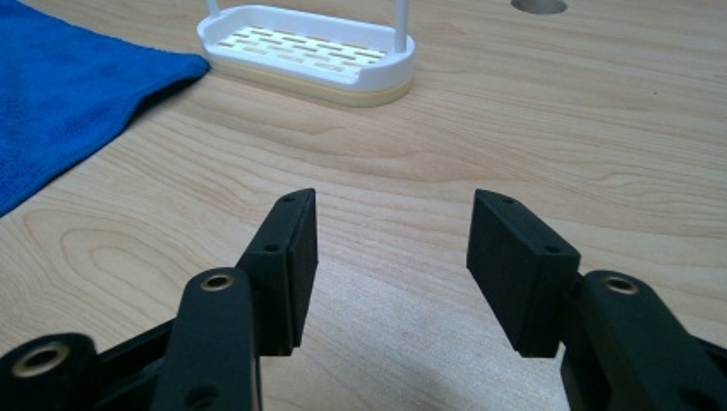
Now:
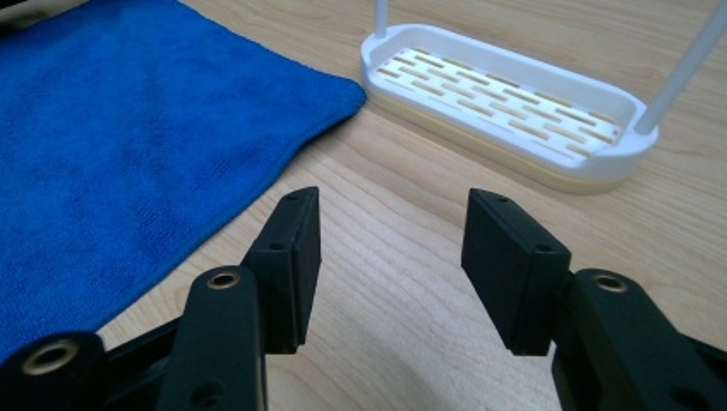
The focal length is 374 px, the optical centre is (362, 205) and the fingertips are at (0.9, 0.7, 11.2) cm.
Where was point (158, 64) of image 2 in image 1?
[22, 62]
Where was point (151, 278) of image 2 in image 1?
[1, 208]
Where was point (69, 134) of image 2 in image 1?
out of view
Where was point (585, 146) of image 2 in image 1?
[364, 67]
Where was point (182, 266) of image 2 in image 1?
[33, 197]
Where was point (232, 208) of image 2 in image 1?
[80, 152]
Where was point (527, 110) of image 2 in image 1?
[331, 55]
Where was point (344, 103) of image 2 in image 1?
[184, 68]
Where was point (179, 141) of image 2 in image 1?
[37, 114]
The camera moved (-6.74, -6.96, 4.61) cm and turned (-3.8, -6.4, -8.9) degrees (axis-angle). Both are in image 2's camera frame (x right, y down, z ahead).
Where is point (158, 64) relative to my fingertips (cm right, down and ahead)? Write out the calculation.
In image 1: (22, 62)
Lens distortion: small
With the camera's turn undone = (22, 62) rotated by (3.8, 6.4, 8.9) degrees = (108, 1)
Parallax in y = 1 − 64 = -63 px
Pixels from centre = 1 − 205 = -204 px
Depth = (focal length × move down − pixels from centre × move ahead) / parallax = (374 × (-6.96) − (-204) × 4.61) / (-63) = (-2603.04 − (-940.44)) / (-63) = -1662.6 / (-63) = 26.4 cm
Right of the camera ≈ -14.6 cm
Down from the camera ≈ -10.0 cm
From the fingertips = (right, down, depth) − fingertips = (-14.6, -10.0, 26.4) − (0.9, 0.7, 11.2) = (-15.5, -10.7, 15.2) cm
Is that point where the fingertips would close? no
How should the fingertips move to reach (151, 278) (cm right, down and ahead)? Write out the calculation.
In image 1: (1, 208)
Lens distortion: small
With the camera's turn undone = (1, 208) rotated by (3.8, 6.4, 8.9) degrees = (77, 136)
Parallax in y = 136 − 278 = -142 px
Pixels from centre = 136 − 205 = -69 px
Depth = (focal length × move down − pixels from centre × move ahead) / parallax = (374 × (-6.96) − (-69) × 4.61) / (-142) = (-2603.04 − (-318.09)) / (-142) = -2284.95 / (-142) = 16.1 cm
Right of the camera = (x − centre x) × depth / focal length = (151 − 362) × 16.1 / 374 = -9.1 cm
Down from the camera = (y − centre y) × depth / focal length = (278 − 205) × 16.1 / 374 = 3.1 cm
From the fingertips = (right, down, depth) − fingertips = (-9.1, 3.1, 16.1) − (0.9, 0.7, 11.2) = (-10.0, 2.4, 4.9) cm
Is that point where the fingertips would close? no
